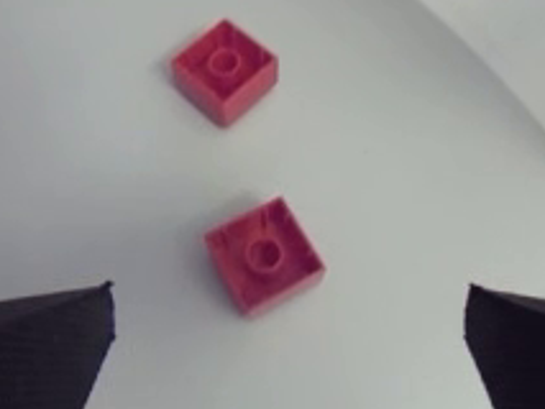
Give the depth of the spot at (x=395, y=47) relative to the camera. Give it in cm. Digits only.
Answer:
26.1
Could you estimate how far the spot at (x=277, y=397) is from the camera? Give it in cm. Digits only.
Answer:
20.5
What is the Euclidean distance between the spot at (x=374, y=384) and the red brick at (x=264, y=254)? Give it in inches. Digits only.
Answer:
2.5
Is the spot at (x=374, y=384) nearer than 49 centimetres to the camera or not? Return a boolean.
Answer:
True
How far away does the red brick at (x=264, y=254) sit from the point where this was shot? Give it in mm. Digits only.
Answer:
208
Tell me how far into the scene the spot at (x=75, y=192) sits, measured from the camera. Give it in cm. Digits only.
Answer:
23.3
